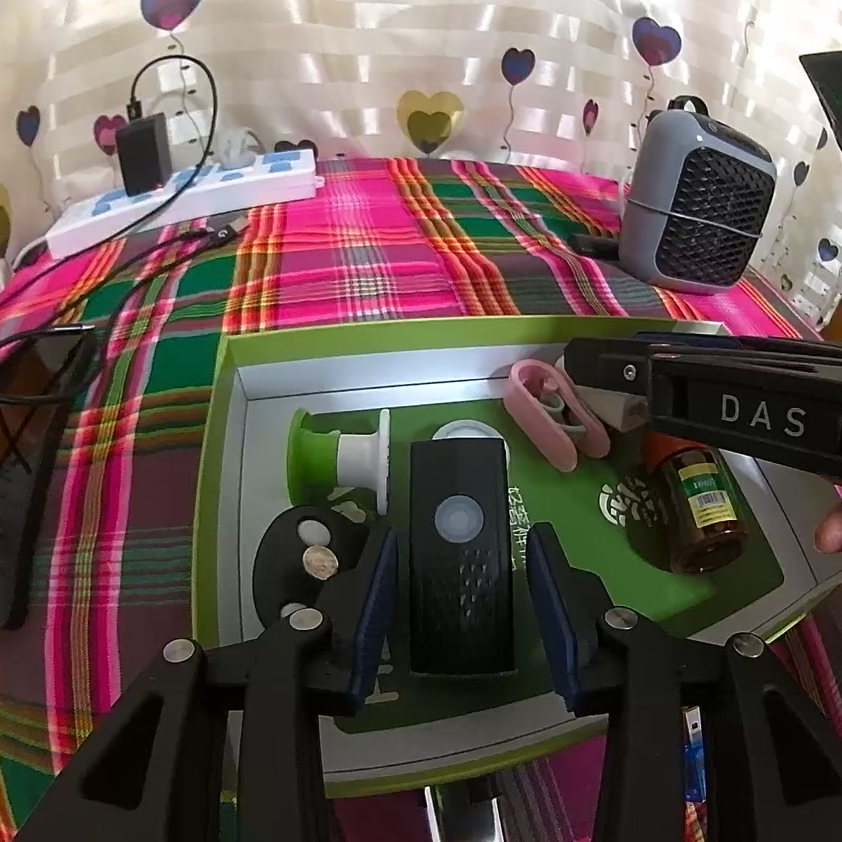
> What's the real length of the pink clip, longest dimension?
About 4.4 centimetres
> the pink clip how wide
About 2.6 centimetres
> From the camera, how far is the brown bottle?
About 12.1 centimetres
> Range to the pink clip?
About 17.7 centimetres
